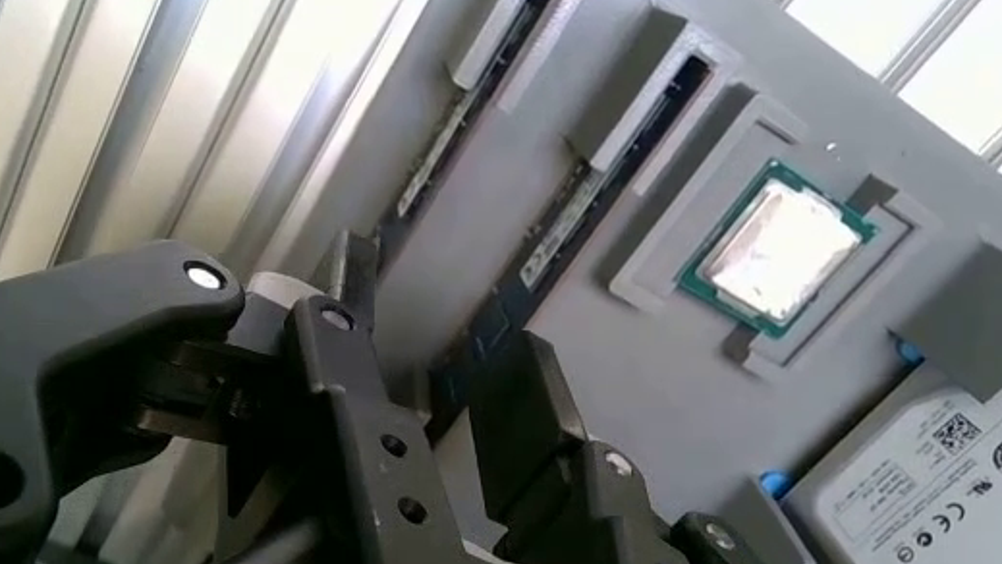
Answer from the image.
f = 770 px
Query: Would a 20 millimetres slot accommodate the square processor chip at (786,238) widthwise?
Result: no
